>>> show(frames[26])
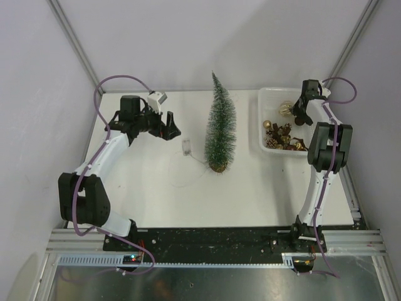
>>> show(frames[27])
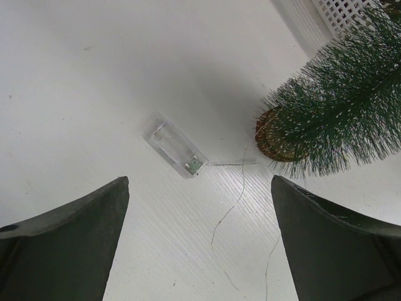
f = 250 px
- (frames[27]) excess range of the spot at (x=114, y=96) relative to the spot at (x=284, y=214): 18.6 cm
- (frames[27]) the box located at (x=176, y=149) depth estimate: 32.6 cm
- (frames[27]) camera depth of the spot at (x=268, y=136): 32.7 cm
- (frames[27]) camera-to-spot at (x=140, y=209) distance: 30.4 cm
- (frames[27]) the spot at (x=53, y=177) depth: 28.3 cm
